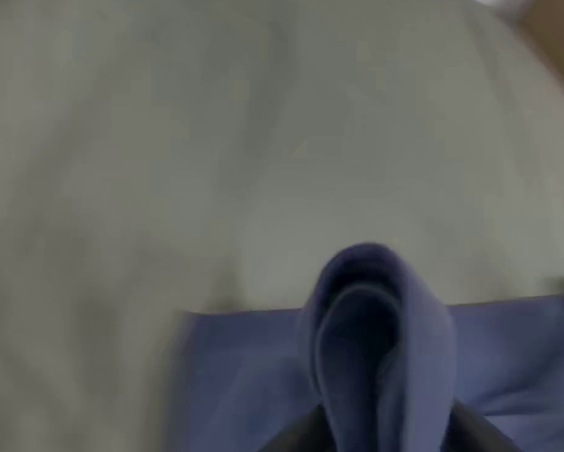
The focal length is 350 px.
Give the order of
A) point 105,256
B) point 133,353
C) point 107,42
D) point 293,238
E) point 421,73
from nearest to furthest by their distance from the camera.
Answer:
1. point 133,353
2. point 105,256
3. point 293,238
4. point 107,42
5. point 421,73

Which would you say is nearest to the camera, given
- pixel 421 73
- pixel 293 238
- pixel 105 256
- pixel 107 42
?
pixel 105 256

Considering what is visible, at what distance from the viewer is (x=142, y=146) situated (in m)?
0.254

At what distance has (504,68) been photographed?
59.7cm

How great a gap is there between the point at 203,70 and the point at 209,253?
194mm

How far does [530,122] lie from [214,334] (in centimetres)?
60.4

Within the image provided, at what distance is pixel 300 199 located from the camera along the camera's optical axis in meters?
0.263

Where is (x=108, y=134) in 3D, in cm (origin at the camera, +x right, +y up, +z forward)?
(-13.9, 7.0, 25.4)

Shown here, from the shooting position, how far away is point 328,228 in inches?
10.04

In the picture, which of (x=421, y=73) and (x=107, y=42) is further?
(x=421, y=73)

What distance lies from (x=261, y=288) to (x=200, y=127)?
0.143m

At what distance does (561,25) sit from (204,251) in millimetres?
1101

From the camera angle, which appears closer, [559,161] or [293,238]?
[293,238]

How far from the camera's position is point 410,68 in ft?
1.422

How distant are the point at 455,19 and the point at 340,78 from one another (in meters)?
0.571

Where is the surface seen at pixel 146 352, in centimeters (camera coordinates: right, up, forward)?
(-7.9, -6.8, 18.1)

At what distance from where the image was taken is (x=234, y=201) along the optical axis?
24.8 cm

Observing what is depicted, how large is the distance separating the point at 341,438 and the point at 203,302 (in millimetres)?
146

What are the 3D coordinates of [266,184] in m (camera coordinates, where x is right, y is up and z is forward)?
(-0.012, 0.030, 0.263)

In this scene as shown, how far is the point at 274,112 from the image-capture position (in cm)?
30.8

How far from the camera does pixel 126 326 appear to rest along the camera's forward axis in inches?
7.34

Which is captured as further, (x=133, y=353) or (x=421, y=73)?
(x=421, y=73)

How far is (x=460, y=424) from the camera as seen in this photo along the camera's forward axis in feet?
0.217
